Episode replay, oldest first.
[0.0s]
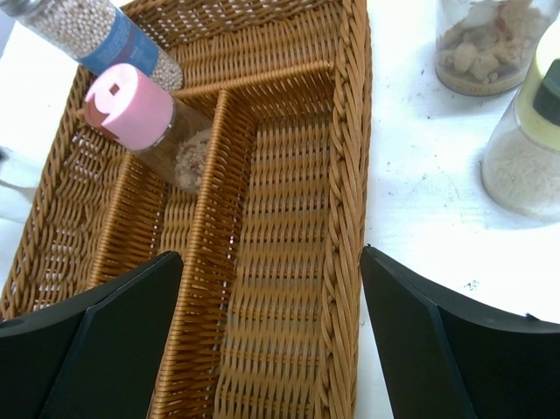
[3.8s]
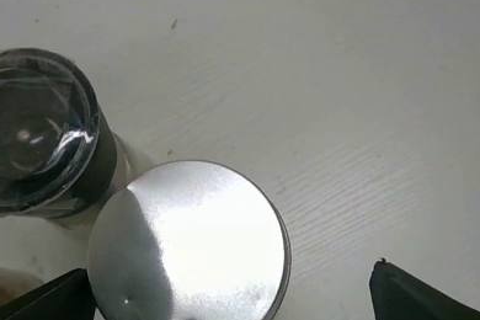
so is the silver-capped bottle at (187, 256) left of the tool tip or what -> yes
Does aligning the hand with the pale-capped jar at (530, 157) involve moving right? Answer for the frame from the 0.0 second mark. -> yes
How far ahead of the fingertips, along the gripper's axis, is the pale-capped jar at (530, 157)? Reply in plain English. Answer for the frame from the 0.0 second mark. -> The forward distance from the fingertips along the gripper's axis to the pale-capped jar at (530, 157) is 39 mm.
